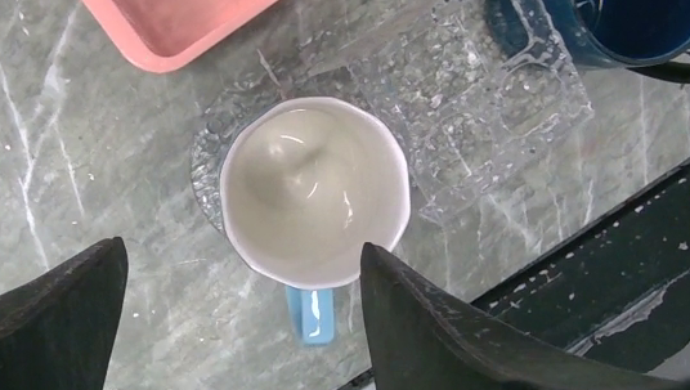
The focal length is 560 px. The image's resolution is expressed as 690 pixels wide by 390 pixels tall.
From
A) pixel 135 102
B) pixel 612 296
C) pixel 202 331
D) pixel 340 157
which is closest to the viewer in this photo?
pixel 340 157

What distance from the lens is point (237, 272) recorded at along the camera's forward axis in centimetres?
34.7

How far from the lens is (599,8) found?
37.8 cm

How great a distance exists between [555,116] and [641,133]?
0.486 feet

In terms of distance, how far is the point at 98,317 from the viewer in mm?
118

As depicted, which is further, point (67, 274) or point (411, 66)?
point (411, 66)

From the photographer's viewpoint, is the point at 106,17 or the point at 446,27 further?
the point at 446,27

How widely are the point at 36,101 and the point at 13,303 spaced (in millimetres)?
252

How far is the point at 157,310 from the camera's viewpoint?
0.335 metres

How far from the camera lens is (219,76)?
328 mm

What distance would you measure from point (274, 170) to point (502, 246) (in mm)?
169

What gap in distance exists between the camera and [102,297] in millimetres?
120

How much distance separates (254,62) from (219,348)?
18.2 cm

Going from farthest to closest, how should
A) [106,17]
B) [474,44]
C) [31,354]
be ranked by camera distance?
[474,44], [106,17], [31,354]

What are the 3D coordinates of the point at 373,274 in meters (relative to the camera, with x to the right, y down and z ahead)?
(0.006, 0.018, 0.131)

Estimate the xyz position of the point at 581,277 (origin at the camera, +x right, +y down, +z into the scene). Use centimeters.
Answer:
(16.4, 5.8, 41.9)

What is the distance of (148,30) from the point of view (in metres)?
0.309

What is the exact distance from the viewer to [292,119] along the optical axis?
25.7 cm

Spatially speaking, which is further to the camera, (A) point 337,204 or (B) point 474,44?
(B) point 474,44

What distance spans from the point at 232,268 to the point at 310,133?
0.362 feet

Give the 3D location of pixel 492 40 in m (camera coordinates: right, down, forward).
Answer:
(0.094, -0.100, 0.376)

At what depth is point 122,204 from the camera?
32.1 centimetres

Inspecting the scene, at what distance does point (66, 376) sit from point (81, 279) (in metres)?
0.019
